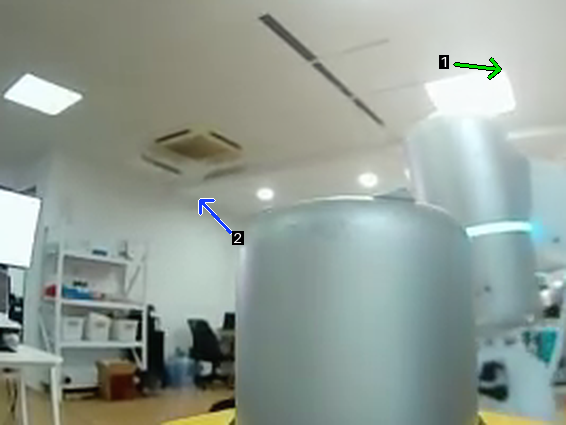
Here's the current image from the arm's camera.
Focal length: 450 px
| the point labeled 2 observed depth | 5.96 m. |
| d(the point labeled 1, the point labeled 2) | 4.21 m. |
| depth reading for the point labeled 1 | 2.73 m. |
